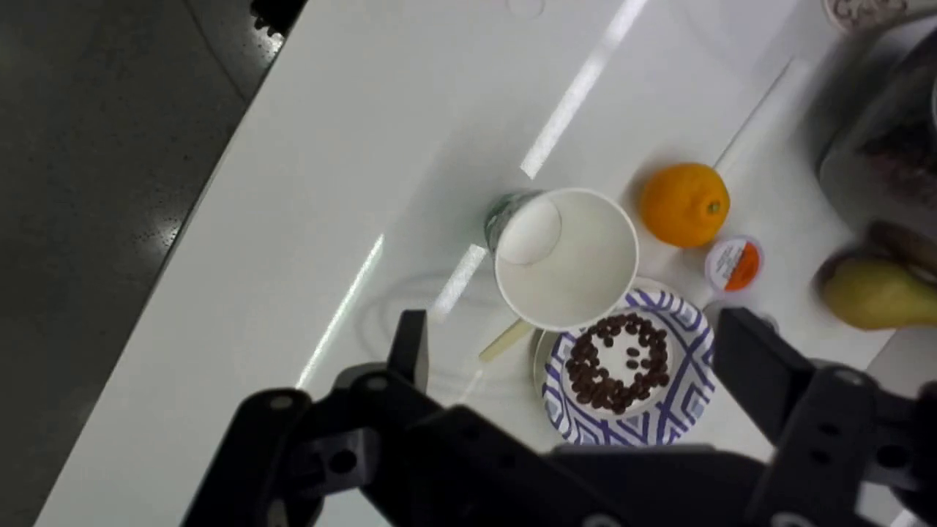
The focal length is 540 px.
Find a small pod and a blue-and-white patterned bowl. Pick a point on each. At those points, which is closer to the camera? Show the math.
Small pod: pixel (734, 264), depth ≈ 40.7 cm
Blue-and-white patterned bowl: pixel (684, 351), depth ≈ 46.1 cm
Depths: 40.7 < 46.1
Closer to the camera: small pod
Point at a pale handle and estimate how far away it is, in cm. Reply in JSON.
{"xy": [507, 339], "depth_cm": 44.7}
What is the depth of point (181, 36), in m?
1.170
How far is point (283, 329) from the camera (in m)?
0.418
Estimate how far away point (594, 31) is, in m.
0.391
